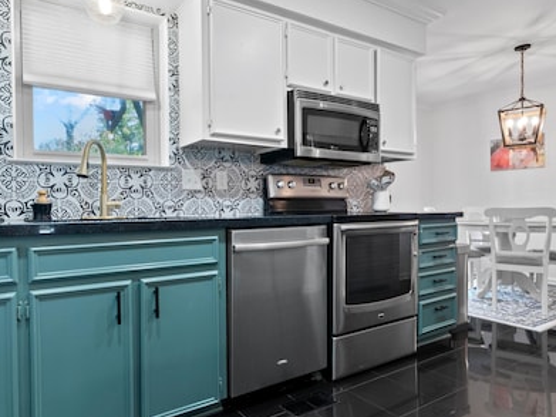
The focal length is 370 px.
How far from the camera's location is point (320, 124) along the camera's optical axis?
258 cm

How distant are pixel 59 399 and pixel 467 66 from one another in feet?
17.2

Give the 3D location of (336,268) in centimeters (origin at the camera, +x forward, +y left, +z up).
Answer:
(221, -31, -35)

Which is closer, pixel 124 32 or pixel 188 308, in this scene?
pixel 188 308

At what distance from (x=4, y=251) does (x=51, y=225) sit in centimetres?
18

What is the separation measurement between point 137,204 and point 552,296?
15.0 feet

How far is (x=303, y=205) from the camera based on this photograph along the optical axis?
9.03 ft

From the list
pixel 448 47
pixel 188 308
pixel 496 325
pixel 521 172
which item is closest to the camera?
pixel 188 308

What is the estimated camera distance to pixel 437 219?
9.48ft

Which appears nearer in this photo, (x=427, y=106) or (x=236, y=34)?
(x=236, y=34)

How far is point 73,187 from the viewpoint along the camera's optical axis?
187 centimetres

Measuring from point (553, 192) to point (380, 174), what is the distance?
320 centimetres

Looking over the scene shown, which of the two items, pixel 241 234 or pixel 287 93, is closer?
pixel 241 234

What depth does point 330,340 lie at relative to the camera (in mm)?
2219

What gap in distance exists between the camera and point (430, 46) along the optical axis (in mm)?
4152

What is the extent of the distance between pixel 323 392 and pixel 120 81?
2175 millimetres

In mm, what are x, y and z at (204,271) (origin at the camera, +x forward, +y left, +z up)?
(1685, 359, -296)

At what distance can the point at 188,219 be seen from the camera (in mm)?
1637

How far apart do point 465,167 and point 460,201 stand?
0.53 metres

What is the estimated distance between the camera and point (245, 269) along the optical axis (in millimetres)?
1829

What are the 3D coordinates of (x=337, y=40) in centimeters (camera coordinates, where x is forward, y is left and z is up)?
(277, -39, 119)

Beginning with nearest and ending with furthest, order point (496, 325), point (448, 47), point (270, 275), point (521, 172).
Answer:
point (270, 275)
point (496, 325)
point (448, 47)
point (521, 172)

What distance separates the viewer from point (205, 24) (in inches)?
83.3
